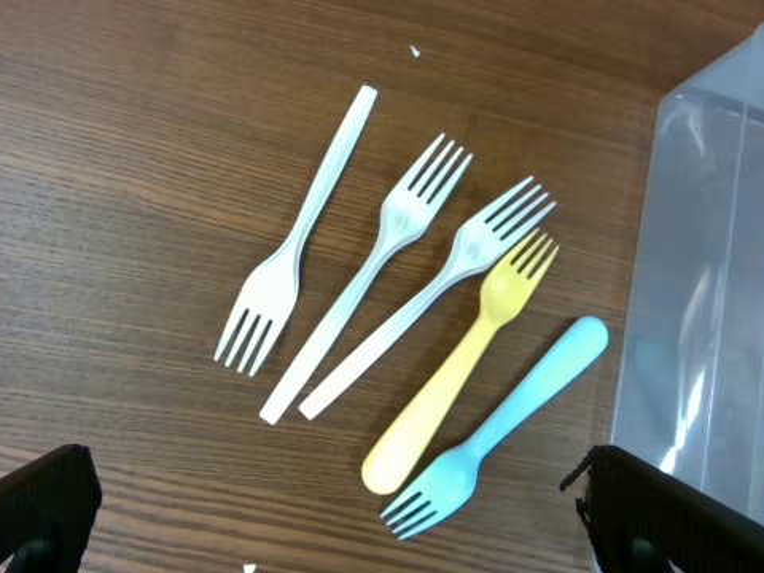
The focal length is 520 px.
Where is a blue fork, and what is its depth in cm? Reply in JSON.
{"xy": [441, 487], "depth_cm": 24.8}
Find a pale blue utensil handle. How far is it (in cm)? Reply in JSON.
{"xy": [578, 347], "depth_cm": 27.6}
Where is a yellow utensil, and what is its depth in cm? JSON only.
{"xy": [519, 271], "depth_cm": 28.1}
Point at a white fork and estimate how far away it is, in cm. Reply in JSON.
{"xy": [413, 204], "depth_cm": 27.4}
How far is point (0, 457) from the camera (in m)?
0.227
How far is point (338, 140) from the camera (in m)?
0.274
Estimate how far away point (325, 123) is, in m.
0.276
